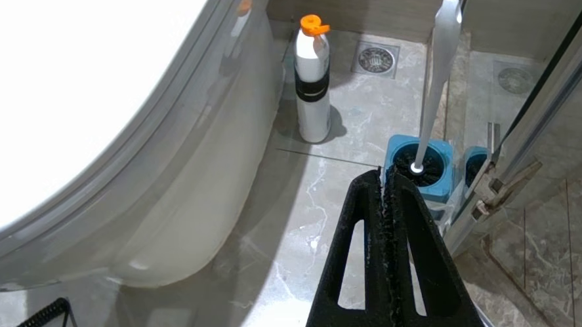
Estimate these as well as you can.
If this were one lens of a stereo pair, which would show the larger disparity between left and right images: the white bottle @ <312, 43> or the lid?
The lid
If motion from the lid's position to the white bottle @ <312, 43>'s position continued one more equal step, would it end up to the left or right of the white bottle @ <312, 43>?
Right
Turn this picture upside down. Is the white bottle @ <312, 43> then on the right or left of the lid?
Left
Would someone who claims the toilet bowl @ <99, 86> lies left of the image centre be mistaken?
No
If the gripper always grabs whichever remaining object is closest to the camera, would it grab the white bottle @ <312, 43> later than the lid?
Yes
